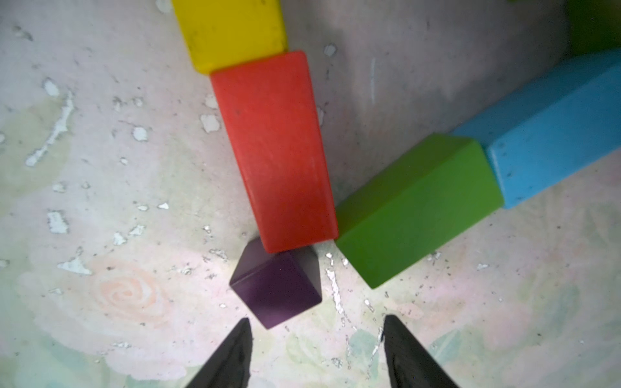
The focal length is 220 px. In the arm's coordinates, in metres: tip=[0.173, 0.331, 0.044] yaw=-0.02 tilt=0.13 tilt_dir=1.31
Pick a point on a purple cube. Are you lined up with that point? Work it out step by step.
Purple cube: at (279, 285)
Where the gripper would land: (311, 274)
Error right in the picture ≈ -0.014 m
Error up in the picture ≈ 0.017 m, ignoring height (the point only appears below the landing spot because of the viewpoint)
Picture right, in the arm's axes = (cos(yaw), sin(yaw)) = (cos(-0.02), sin(-0.02)) = (1.000, -0.020)
Picture up, in the arm's axes = (-sin(yaw), cos(yaw)) = (0.020, 1.000)
Move = error right * picture right + error up * picture up = -0.014 * (1.000, -0.020) + 0.017 * (0.020, 1.000) = (-0.014, 0.017) m
Target = tip + move = (0.173, 0.331) + (-0.014, 0.017) = (0.159, 0.348) m
Distance to move = sqrt((-0.014)^2 + 0.017^2) = 0.022 m
Lined up (within 0.02 m)? 0.022 >= 0.02, so no
